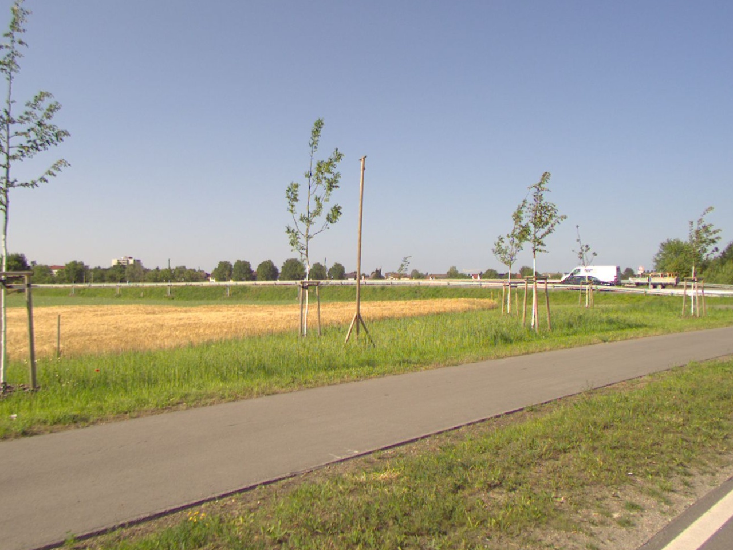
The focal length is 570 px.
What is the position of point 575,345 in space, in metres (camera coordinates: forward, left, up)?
(15.13, -5.24, -1.72)

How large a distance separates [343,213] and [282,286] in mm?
62139

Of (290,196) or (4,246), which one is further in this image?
(290,196)

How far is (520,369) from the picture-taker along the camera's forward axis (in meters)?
10.9

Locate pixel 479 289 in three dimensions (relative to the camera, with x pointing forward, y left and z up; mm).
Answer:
(59246, -11282, -1390)

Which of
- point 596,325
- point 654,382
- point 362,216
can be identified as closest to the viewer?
point 654,382

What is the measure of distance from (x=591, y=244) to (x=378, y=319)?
18323mm

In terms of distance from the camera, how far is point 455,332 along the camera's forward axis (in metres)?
15.7

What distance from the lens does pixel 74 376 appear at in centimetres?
887

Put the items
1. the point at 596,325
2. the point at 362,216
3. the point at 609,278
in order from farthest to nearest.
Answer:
the point at 609,278 → the point at 596,325 → the point at 362,216

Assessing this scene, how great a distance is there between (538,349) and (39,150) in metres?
11.3

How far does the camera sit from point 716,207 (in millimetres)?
27161

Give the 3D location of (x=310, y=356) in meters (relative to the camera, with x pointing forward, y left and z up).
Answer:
(11.64, 1.16, -1.60)

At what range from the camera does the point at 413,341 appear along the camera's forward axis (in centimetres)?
1415

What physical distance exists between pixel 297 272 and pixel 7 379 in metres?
64.4

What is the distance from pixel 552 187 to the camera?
1854 centimetres

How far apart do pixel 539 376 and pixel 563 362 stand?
80.2 inches

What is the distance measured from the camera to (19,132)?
8013 mm

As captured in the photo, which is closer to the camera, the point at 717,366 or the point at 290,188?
the point at 717,366

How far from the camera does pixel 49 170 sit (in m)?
8.09

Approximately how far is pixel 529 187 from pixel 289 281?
205ft

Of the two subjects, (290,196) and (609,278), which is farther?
(609,278)

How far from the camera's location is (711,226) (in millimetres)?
26943
